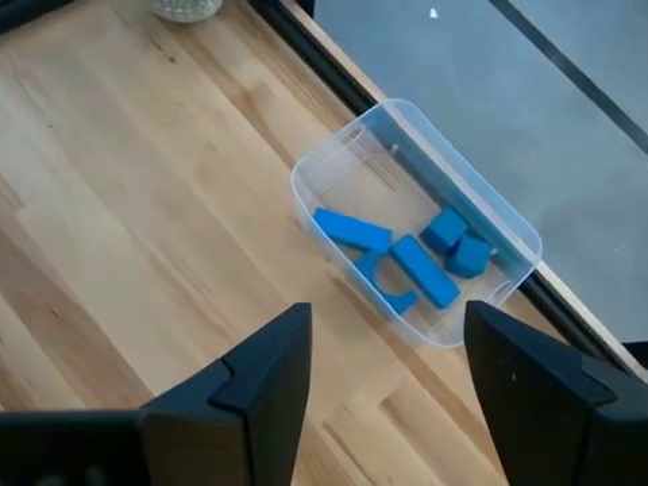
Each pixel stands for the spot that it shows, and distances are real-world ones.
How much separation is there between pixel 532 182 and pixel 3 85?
5.214 ft

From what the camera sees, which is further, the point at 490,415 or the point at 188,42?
the point at 188,42

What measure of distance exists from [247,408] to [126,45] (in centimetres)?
51.1

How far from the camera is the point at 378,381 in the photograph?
395 millimetres

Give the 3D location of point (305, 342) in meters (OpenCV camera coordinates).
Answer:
(-0.004, 0.021, 0.094)

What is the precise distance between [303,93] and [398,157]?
126 millimetres

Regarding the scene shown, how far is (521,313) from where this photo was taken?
429 millimetres

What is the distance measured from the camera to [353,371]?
0.395m

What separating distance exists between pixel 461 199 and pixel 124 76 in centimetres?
36.3

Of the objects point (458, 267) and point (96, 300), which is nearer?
point (96, 300)

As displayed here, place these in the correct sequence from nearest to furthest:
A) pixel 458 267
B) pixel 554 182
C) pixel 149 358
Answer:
pixel 149 358, pixel 458 267, pixel 554 182

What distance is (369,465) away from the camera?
0.372 meters

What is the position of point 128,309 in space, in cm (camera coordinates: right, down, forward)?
(-16.9, 5.8, 39.1)

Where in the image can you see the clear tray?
(505, 222)

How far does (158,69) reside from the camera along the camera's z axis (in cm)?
46.8

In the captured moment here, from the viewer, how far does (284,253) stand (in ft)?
1.387

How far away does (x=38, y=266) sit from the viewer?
0.394 metres

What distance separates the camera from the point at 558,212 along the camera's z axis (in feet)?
5.144
